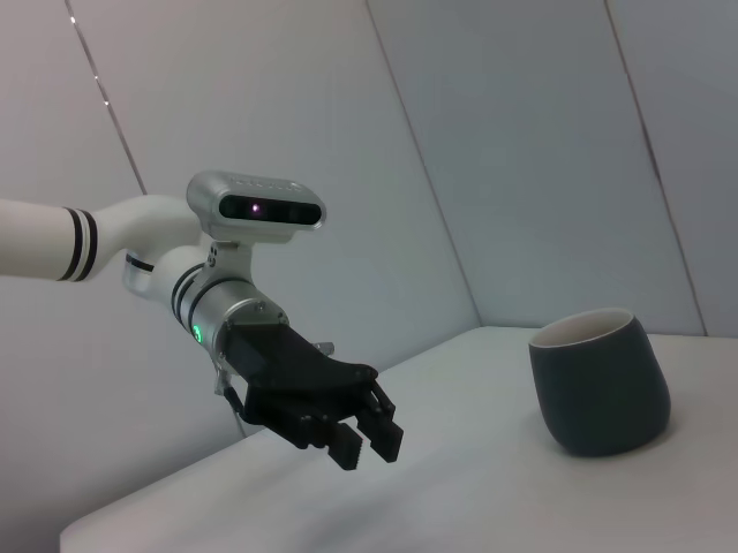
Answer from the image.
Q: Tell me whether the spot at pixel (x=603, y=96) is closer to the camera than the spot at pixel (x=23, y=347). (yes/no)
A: yes
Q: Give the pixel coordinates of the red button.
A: not in frame
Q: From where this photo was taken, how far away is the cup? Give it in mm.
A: roughly 498 mm
